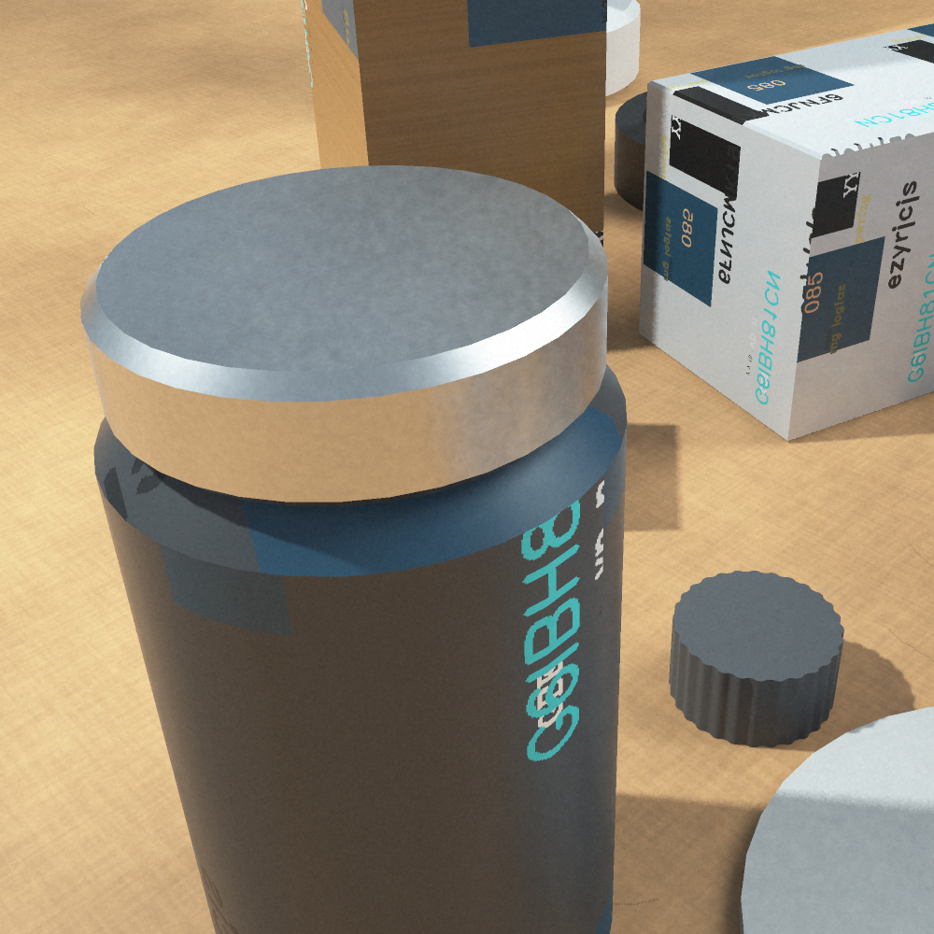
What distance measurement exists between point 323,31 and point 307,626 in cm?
26.0

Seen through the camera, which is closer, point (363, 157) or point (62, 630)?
point (62, 630)

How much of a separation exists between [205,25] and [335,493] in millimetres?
641

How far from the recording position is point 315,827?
13.8cm

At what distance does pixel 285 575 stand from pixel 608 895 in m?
0.086

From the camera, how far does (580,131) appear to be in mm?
318

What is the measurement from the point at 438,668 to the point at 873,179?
0.644 ft

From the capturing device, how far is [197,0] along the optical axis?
0.741 meters

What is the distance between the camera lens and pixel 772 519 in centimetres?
27.9

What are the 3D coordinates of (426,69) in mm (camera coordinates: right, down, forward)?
(-10, -97, 298)

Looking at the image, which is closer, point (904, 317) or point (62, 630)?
point (62, 630)

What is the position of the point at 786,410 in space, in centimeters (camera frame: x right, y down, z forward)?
(7.9, -1.4, 30.1)

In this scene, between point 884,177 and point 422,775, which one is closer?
point 422,775

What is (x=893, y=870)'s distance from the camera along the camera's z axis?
0.194m

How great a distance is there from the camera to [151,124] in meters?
0.543

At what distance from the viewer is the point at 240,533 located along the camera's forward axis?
4.68 inches

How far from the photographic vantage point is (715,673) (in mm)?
217
